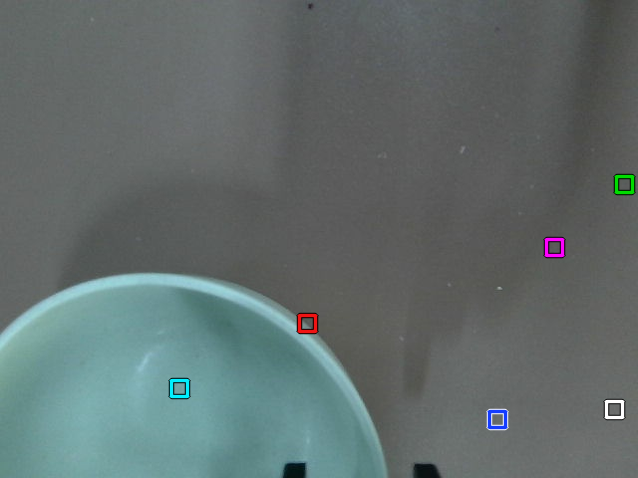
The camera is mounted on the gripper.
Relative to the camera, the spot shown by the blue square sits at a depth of 0.183 m.
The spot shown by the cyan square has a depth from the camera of 0.188 m.
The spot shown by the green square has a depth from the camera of 0.170 m.
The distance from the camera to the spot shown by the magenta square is 0.174 m.
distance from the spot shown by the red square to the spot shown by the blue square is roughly 0.085 m
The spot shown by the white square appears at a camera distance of 0.179 m.
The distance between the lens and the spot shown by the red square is 0.185 m.
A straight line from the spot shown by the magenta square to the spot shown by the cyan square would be 0.158 m long.
